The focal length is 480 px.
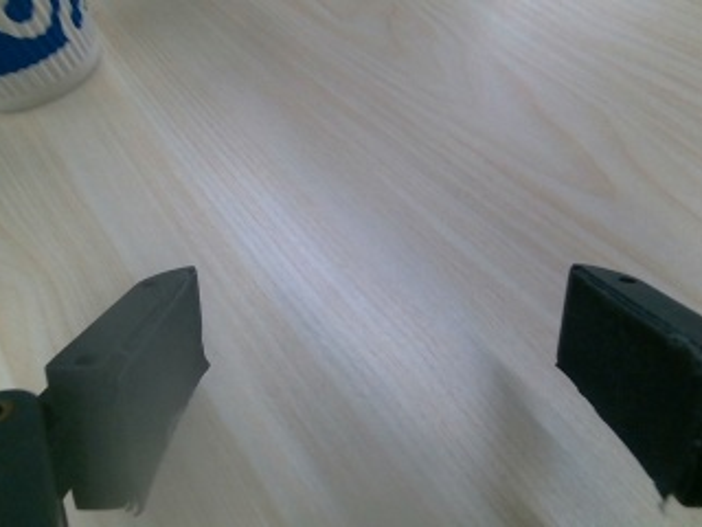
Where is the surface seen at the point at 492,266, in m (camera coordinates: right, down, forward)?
(0.041, 0.001, 0.139)

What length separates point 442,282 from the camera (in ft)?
0.45

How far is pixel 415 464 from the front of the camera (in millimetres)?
114

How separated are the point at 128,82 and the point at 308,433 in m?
0.15

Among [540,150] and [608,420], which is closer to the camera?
[608,420]

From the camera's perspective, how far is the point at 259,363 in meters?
0.13

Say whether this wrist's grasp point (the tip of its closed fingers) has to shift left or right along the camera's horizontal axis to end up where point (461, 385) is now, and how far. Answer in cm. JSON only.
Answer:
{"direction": "right", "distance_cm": 2.2}

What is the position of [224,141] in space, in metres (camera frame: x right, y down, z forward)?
(-0.044, -0.043, 0.165)

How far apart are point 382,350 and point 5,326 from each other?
0.11m

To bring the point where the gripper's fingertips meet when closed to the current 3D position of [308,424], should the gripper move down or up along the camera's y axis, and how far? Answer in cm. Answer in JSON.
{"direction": "down", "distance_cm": 3.2}

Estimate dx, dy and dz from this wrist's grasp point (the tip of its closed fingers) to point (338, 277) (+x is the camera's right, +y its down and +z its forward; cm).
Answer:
(-1.0, -0.4, 2.6)

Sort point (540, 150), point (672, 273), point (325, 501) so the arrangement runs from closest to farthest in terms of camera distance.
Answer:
point (325, 501) → point (672, 273) → point (540, 150)

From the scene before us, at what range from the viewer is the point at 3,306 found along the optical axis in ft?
0.45

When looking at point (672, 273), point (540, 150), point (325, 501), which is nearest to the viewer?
point (325, 501)

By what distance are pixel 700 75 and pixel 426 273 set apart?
13.2 centimetres

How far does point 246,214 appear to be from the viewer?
15.0cm

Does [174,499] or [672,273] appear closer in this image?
[174,499]

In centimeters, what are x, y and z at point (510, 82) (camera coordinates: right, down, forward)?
(5.8, -6.7, 17.6)

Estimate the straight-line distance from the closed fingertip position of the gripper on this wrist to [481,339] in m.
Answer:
0.04

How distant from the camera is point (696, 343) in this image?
6.9 centimetres

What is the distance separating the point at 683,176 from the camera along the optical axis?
15.3 centimetres

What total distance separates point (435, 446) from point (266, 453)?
41 millimetres

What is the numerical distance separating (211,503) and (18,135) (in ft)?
0.49

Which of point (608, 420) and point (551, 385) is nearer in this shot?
point (608, 420)

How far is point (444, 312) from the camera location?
0.13 m

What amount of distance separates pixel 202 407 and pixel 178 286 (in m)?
0.05

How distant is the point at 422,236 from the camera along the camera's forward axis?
0.475 ft
